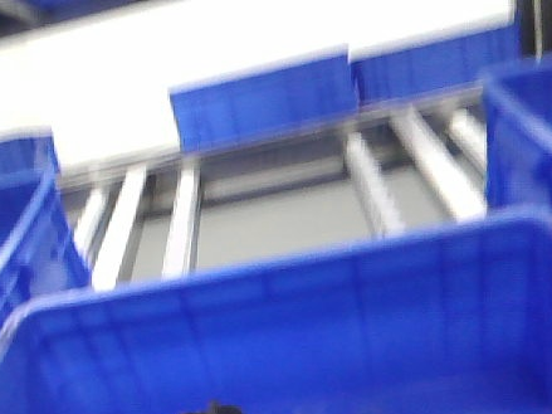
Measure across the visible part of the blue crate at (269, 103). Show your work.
Actual size ≈ 41.1 cm
Opposite edges: (177, 124), (351, 85)
Size in the image = √((351 − 177)² + (124 − 85)²) = 178 px
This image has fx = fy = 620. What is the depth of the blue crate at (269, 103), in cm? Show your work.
Depth = focal length × actual size ÷ size in the image = 620 × 41.1 ÷ 178 = 143.2 cm
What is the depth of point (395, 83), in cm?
172.8
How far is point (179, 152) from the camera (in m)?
1.18
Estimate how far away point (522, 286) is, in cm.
48.0
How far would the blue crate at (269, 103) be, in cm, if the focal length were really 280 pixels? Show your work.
Depth = focal length × actual size ÷ size in the image = 280 × 41.1 ÷ 178 = 64.7 cm
